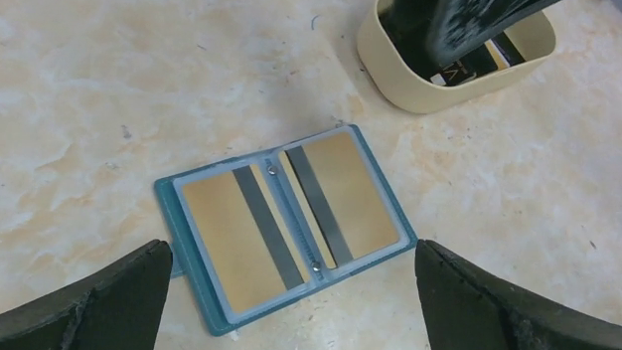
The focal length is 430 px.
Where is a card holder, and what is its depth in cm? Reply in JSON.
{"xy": [201, 280], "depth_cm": 25.3}
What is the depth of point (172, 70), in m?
0.306
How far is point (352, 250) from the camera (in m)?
0.279
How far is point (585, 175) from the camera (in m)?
0.396
